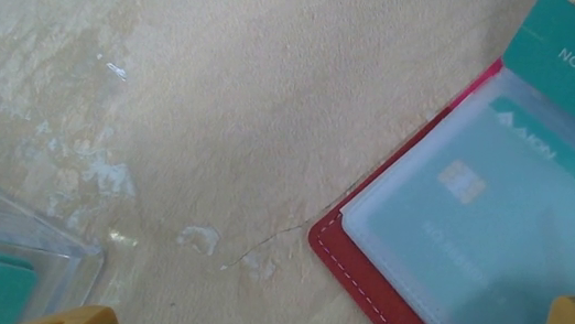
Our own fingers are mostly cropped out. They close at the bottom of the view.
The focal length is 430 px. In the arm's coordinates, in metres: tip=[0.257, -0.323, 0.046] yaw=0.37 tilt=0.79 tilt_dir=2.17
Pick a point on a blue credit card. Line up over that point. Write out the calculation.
Blue credit card: at (495, 220)
Spot straight below the gripper: (352, 315)
Offset right in the picture ≈ 0.039 m
Offset up in the picture ≈ 0.023 m
Picture right, in the arm's axes = (cos(yaw), sin(yaw)) = (cos(0.37), sin(0.37)) = (0.932, 0.362)
Picture up, in the arm's axes = (-sin(yaw), cos(yaw)) = (-0.362, 0.932)
Move = offset right · picture right + offset up · picture up = 0.039 · (0.932, 0.362) + 0.023 · (-0.362, 0.932) = (0.028, 0.036) m
Target = tip + move = (0.257, -0.323) + (0.028, 0.036) = (0.285, -0.287) m
Distance to move = √(0.028² + 0.036²) = 0.046 m
Already lined up (within 0.02 m)? 0.046 ≥ 0.02, so no
